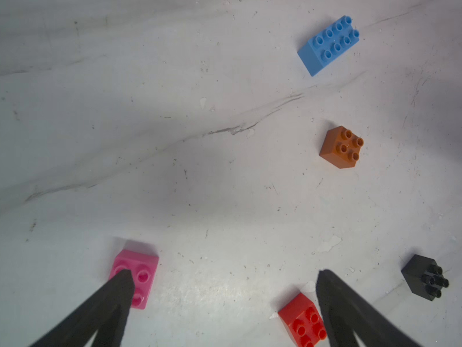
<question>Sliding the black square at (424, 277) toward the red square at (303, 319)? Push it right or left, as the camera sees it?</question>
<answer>Left.</answer>
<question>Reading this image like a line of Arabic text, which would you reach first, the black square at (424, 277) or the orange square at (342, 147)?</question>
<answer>The black square.</answer>
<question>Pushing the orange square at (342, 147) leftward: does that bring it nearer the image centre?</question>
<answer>Yes.</answer>
